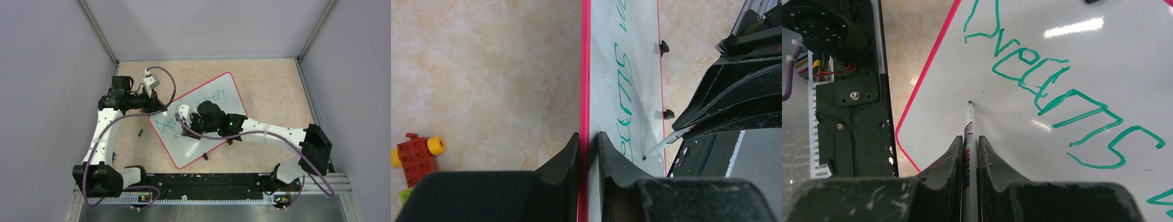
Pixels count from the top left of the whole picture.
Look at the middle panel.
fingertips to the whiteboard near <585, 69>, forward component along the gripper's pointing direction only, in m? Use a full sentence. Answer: Ignoring sideways offset, the whiteboard near <585, 69> is ahead of the fingertips along the gripper's axis by 0.031m.
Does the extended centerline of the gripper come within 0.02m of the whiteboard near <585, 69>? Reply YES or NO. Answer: NO
